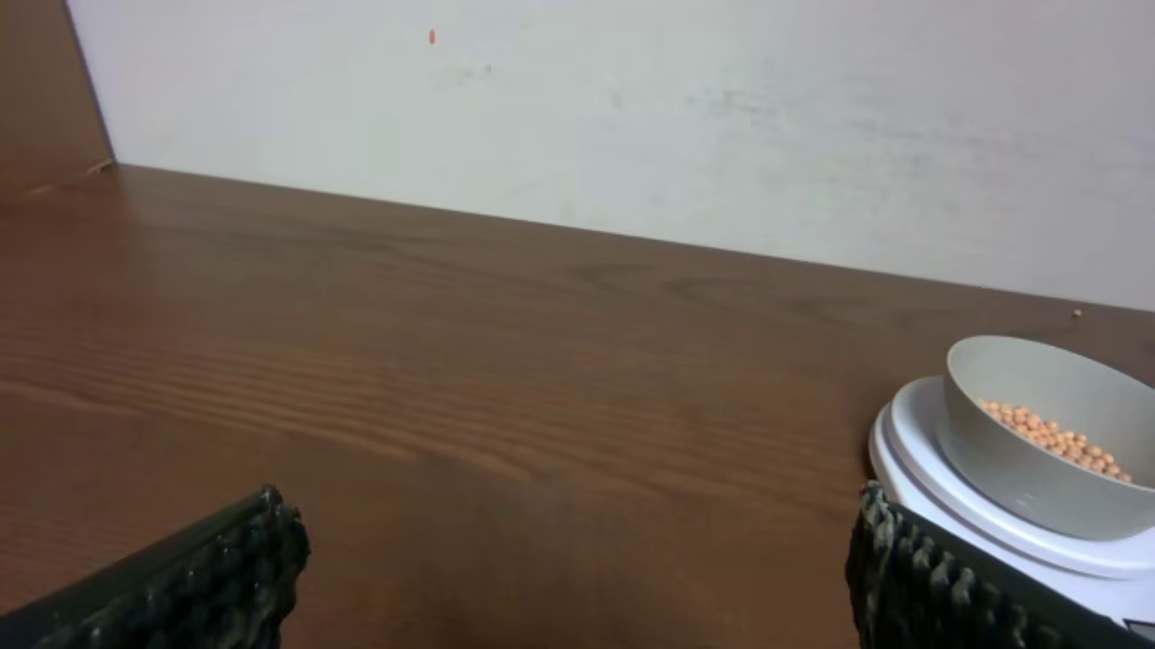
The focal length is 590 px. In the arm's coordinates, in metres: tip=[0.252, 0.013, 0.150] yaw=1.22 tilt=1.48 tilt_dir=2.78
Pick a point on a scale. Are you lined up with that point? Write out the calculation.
Scale: pixel (1101, 570)
Where the gripper would land if it went straight down: below the picture
Error right in the picture ≈ 0.258 m
Error up in the picture ≈ 0.107 m
Picture right, in the arm's axes = (cos(yaw), sin(yaw)) = (cos(1.22), sin(1.22)) = (0.344, 0.939)
Picture up, in the arm's axes = (-sin(yaw), cos(yaw)) = (-0.939, 0.344)
Move = error right · picture right + error up · picture up = 0.258 · (0.344, 0.939) + 0.107 · (-0.939, 0.344) = (-0.012, 0.279) m
Goal = tip + move = (0.252, 0.013) + (-0.012, 0.279) = (0.240, 0.292) m
Length of the move = √((-0.012)² + 0.279²) = 0.279 m
Lined up (within 0.02 m)? 0.279 ≥ 0.02, so no
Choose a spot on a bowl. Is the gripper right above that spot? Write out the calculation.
Bowl: pixel (1007, 370)
Where the gripper would land if it went straight down: below the picture
Error right in the picture ≈ 0.259 m
Error up in the picture ≈ 0.211 m
Picture right, in the arm's axes = (cos(yaw), sin(yaw)) = (cos(1.22), sin(1.22)) = (0.344, 0.939)
Picture up, in the arm's axes = (-sin(yaw), cos(yaw)) = (-0.939, 0.344)
Move = error right · picture right + error up · picture up = 0.259 · (0.344, 0.939) + 0.211 · (-0.939, 0.344) = (-0.109, 0.316) m
Goal = tip + move = (0.252, 0.013) + (-0.109, 0.316) = (0.143, 0.329) m
Length of the move = √((-0.109)² + 0.316²) = 0.334 m
Lined up (within 0.02 m)? 0.334 ≥ 0.02, so no
